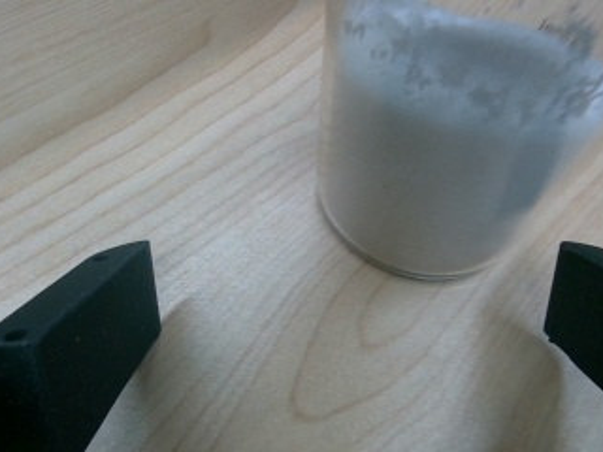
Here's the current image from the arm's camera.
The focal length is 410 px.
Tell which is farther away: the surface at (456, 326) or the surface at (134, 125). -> The surface at (134, 125).
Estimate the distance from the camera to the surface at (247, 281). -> 11.9 cm.
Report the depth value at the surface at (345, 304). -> 11.6 cm.
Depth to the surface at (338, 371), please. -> 10.6 cm.
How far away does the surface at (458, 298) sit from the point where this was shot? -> 11.7 cm.
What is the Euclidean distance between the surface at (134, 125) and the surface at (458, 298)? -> 12.5 cm.
